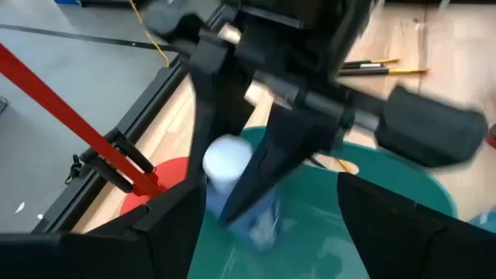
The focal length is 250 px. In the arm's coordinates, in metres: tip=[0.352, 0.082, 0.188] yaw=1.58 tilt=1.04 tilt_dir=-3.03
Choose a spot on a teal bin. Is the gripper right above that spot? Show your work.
Teal bin: pixel (314, 253)
Going straight down, the gripper lands at: (290, 275)
Error right in the picture ≈ 0.026 m
Error up in the picture ≈ 0.021 m
Picture right, in the arm's axes = (cos(yaw), sin(yaw)) = (cos(1.58), sin(1.58)) = (-0.009, 1.000)
Picture up, in the arm's axes = (-sin(yaw), cos(yaw)) = (-1.000, -0.009)
Move = error right * picture right + error up * picture up = 0.026 * (-0.009, 1.000) + 0.021 * (-1.000, -0.009) = (-0.021, 0.026) m
Target = tip + move = (0.352, 0.082) + (-0.021, 0.026) = (0.331, 0.108) m
Distance to move = sqrt((-0.021)^2 + 0.026^2) = 0.033 m
Lined up (within 0.02 m)? 0.033 >= 0.02, so no
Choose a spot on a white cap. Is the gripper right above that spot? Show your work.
White cap: pixel (229, 151)
Going straight down, the gripper lands at: (290, 275)
Error right in the picture ≈ -0.025 m
Error up in the picture ≈ 0.031 m
Picture right, in the arm's axes = (cos(yaw), sin(yaw)) = (cos(1.58), sin(1.58)) = (-0.009, 1.000)
Picture up, in the arm's axes = (-sin(yaw), cos(yaw)) = (-1.000, -0.009)
Move = error right * picture right + error up * picture up = -0.025 * (-0.009, 1.000) + 0.031 * (-1.000, -0.009) = (-0.031, -0.025) m
Target = tip + move = (0.352, 0.082) + (-0.031, -0.025) = (0.321, 0.057) m
Distance to move = sqrt((-0.031)^2 + (-0.025)^2) = 0.040 m
Lined up (within 0.02 m)? 0.040 >= 0.02, so no
